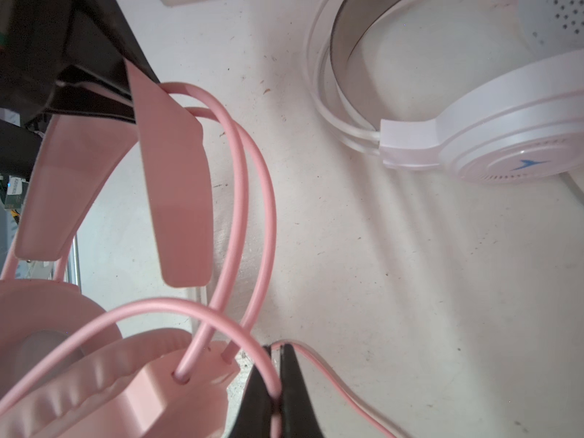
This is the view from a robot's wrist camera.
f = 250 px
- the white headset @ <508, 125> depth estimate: 13.3 cm
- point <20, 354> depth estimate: 12.2 cm
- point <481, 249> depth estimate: 20.3 cm
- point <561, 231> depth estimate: 19.4 cm
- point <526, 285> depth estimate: 19.4 cm
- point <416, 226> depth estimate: 21.6 cm
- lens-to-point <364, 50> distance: 24.6 cm
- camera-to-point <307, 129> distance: 25.0 cm
